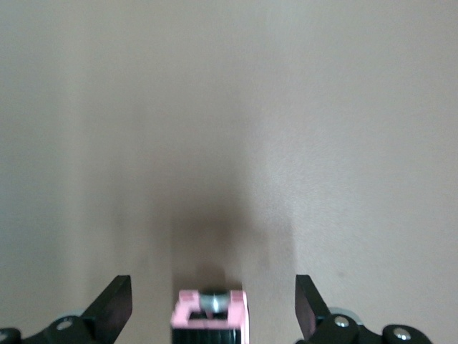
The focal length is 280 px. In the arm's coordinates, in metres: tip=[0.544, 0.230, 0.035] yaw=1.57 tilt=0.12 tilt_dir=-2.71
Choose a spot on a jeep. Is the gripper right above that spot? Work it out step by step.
Jeep: pixel (209, 317)
Spot straight below the gripper: (220, 260)
Gap right in the picture ≈ -0.005 m
Gap up in the picture ≈ -0.025 m
Picture right, in the arm's axes = (cos(yaw), sin(yaw)) = (cos(1.57), sin(1.57)) = (0.001, 1.000)
Picture up, in the arm's axes = (-sin(yaw), cos(yaw)) = (-1.000, 0.001)
Move = gap right · picture right + gap up · picture up = -0.005 · (0.001, 1.000) + (-0.025) · (-1.000, 0.001) = (0.025, -0.005) m
Target = tip + move = (0.544, 0.230) + (0.025, -0.005) = (0.569, 0.225) m
Length of the move = √(0.025² + (-0.005)²) = 0.025 m
Lined up (within 0.02 m)? 0.025 ≥ 0.02, so no
